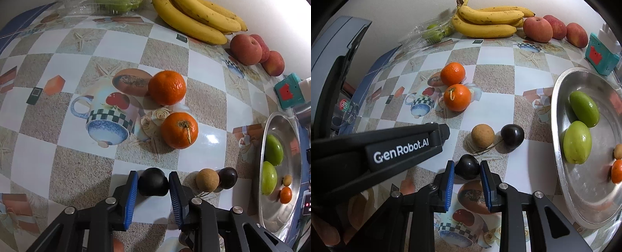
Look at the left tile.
Operator: In the actual world, the checked tablecloth at pixel (x=37, y=120) is how far from the dark cherry at pixel (x=228, y=178)? A rough figure will do. Answer in a sentence.
Robot: The 3D distance between the checked tablecloth at pixel (x=37, y=120) and the dark cherry at pixel (x=228, y=178) comes to 0.24 metres.
Operator: How far from the camera would you say the surface at (x=227, y=118) is? A rough figure will do. Answer in a sentence.
Robot: The z-distance from the camera to the surface at (x=227, y=118) is 0.18 metres.
Operator: Depth reading at the dark fruit at pixel (x=152, y=182)? A rough figure will do. Answer in a sentence.
Robot: The dark fruit at pixel (x=152, y=182) is at a depth of 0.11 metres.
